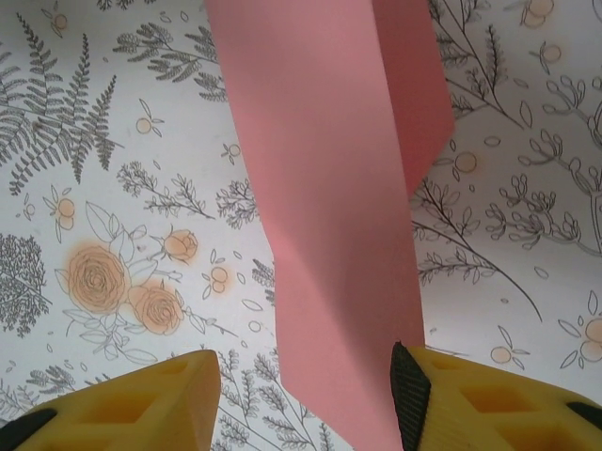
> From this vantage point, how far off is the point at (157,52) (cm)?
About 18.6 centimetres
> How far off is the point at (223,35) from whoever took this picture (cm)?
About 16.7 centimetres
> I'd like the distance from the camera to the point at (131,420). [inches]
About 2.8 inches
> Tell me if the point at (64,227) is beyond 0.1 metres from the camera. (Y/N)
Y
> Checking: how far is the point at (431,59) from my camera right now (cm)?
About 15.6 centimetres
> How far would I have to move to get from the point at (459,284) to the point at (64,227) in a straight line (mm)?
About 213 millimetres
